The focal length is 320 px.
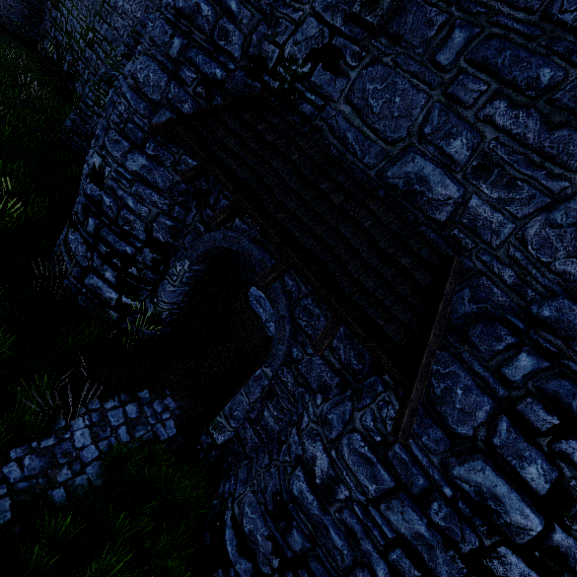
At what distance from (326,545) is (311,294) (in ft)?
12.0

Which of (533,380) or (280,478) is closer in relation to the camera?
(533,380)

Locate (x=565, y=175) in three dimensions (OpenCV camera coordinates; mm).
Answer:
(3016, -1232, 3365)

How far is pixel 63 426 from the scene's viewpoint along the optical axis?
5976 mm

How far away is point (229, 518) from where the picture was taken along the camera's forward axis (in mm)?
5800

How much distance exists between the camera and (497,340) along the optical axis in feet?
12.2

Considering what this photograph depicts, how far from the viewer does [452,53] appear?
390 centimetres

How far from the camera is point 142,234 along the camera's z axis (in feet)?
23.4

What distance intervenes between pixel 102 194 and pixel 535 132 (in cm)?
770

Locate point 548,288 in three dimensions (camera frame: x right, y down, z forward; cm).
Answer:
(295, 0, 352)

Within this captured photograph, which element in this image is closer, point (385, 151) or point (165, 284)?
point (385, 151)

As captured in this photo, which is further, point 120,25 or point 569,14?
point 120,25

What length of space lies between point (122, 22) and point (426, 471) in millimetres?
18886

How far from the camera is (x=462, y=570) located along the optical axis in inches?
141

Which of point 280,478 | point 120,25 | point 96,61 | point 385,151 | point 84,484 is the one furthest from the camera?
point 96,61

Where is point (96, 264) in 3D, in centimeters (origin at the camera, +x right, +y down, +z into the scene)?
(-452, -56, 751)

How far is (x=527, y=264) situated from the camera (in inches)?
142

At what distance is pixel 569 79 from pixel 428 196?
5.74 ft

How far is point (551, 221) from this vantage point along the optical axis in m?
3.46

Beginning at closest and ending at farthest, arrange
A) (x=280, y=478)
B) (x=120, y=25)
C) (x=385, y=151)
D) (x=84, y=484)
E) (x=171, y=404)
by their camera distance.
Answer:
(x=385, y=151) < (x=280, y=478) < (x=84, y=484) < (x=171, y=404) < (x=120, y=25)

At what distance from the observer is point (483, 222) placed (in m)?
3.83

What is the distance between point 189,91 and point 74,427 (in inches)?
265

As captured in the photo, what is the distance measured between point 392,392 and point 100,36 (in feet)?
64.1
